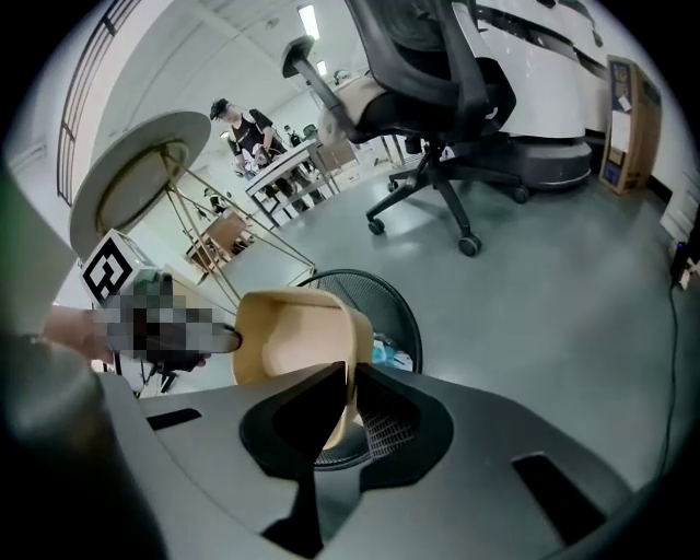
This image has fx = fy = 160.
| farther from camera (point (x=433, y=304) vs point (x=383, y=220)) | point (x=383, y=220) |
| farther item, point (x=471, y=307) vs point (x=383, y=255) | point (x=383, y=255) |
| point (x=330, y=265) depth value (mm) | 727 |
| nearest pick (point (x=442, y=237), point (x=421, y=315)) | point (x=421, y=315) |
